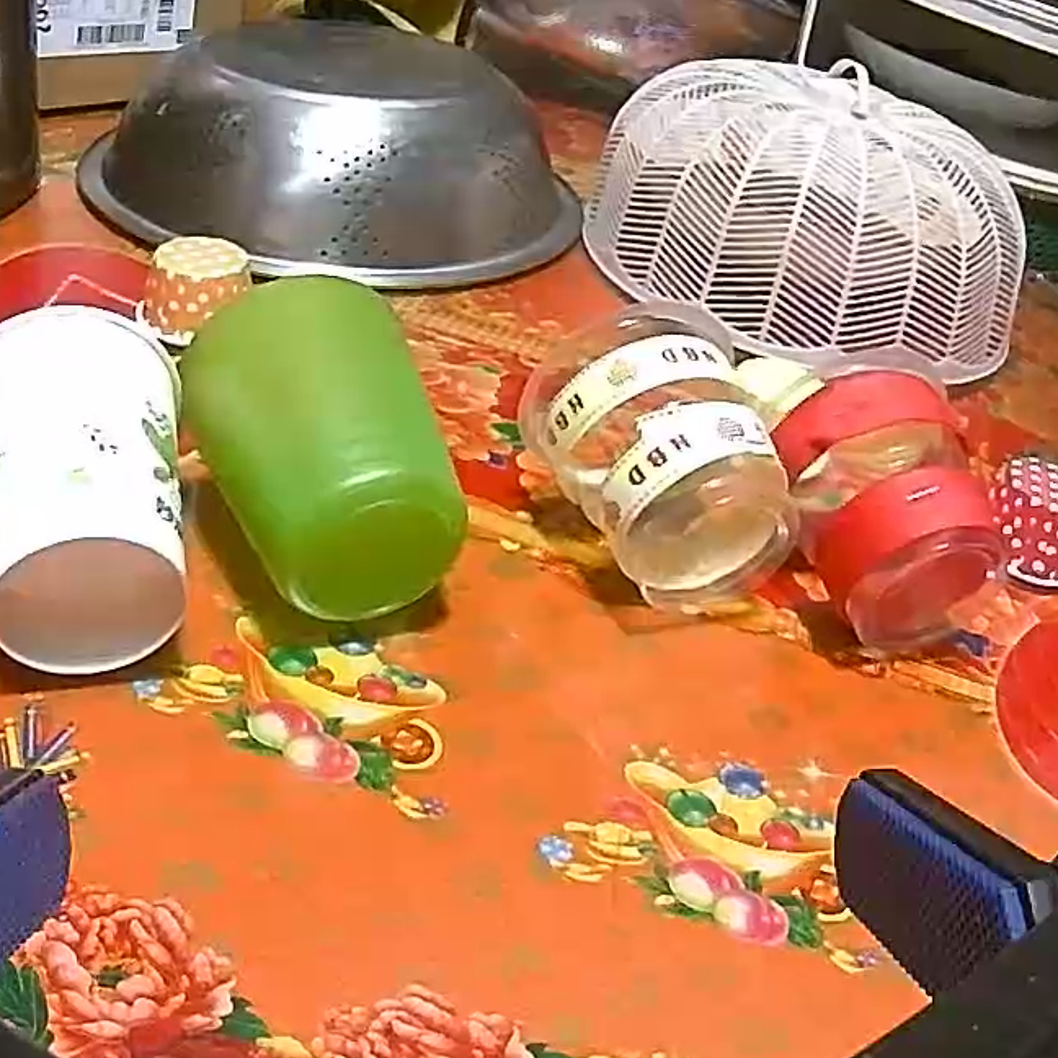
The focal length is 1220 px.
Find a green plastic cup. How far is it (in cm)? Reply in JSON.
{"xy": [324, 444], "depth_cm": 31.4}
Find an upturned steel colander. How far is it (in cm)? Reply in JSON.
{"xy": [337, 155], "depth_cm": 51.0}
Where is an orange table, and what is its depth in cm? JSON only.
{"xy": [451, 866], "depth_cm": 28.0}
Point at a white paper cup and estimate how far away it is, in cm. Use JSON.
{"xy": [67, 490], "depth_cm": 28.1}
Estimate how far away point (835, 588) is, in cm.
35.3
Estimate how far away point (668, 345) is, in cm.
35.8
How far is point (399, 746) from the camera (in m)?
0.309
